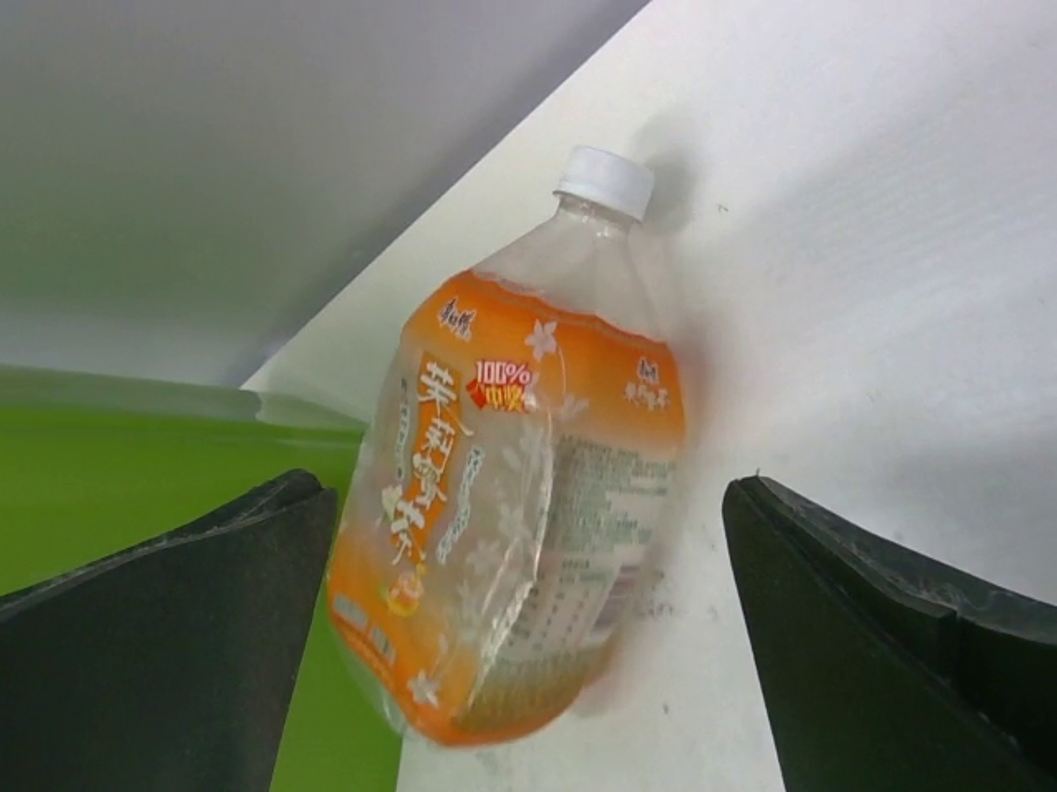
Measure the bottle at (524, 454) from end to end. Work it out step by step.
Physical size ≈ 19.1 cm
Opposite edges: (425, 737), (628, 160)
Apparent size = √((628 - 425)² + (737 - 160)²) = 612 px
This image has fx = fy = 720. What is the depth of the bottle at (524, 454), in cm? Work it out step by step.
Distance from the camera = focal length × physical size / apparent size = 720 × 19.1 / 612 = 22.5 cm
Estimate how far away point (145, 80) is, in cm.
27.2
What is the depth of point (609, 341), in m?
0.208
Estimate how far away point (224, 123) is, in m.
0.303
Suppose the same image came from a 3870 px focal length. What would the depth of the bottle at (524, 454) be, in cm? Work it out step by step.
Distance from the camera = focal length × physical size / apparent size = 3870 × 19.1 / 612 = 120.8 cm
